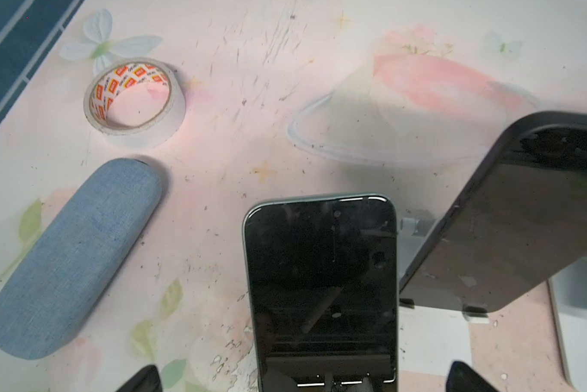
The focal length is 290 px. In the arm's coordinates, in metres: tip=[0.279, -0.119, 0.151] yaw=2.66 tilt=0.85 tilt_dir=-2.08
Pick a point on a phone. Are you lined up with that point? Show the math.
Phone: at (321, 306)
Spot straight below the gripper: (295, 363)
Error right in the picture ≈ 0.012 m
Error up in the picture ≈ 0.023 m
Picture right, in the arm's axes = (cos(yaw), sin(yaw)) = (cos(2.66), sin(2.66)) = (-0.886, 0.463)
Picture up, in the arm's axes = (-sin(yaw), cos(yaw)) = (-0.463, -0.886)
Move = error right * picture right + error up * picture up = 0.012 * (-0.886, 0.463) + 0.023 * (-0.463, -0.886) = (-0.021, -0.015) m
Target = tip + move = (0.279, -0.119) + (-0.021, -0.015) = (0.258, -0.134) m
Length of the move = sqrt((-0.021)^2 + (-0.015)^2) = 0.026 m
Lined up (within 0.02 m)? 0.026 >= 0.02, so no
